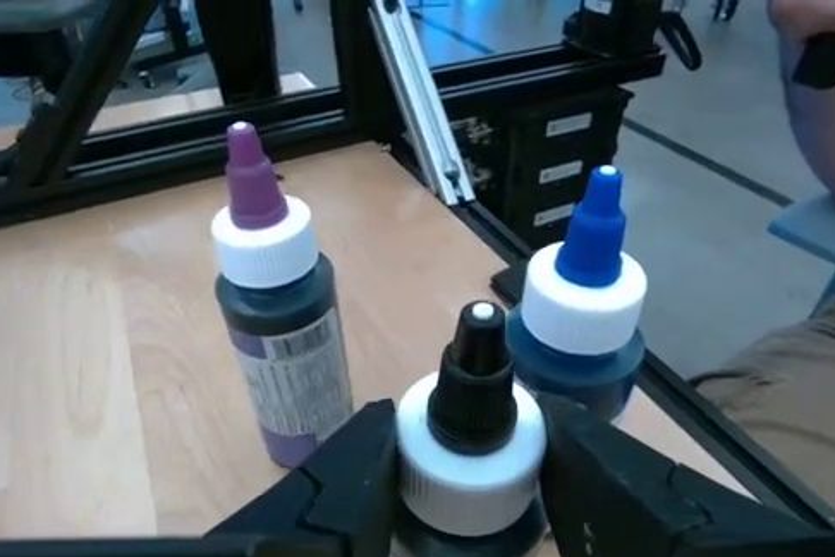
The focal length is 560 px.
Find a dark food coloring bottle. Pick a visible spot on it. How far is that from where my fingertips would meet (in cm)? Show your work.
Where the fingertips would meet: pixel (461, 413), depth ≈ 11.0 cm
Dark food coloring bottle: pixel (274, 284), depth ≈ 14.8 cm
Forward = object depth − fingertip depth = 14.8 − 11.0 = 3.8 cm
Right of the fingertips ≈ -4.6 cm
Down from the fingertips ≈ -2.7 cm
Distance = √(forward² + right² + down²) = √(3.8² + (-4.6)² + (-2.7)²) = 6.5 cm
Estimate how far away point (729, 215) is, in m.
1.849
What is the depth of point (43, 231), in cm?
33.2
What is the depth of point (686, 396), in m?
0.217
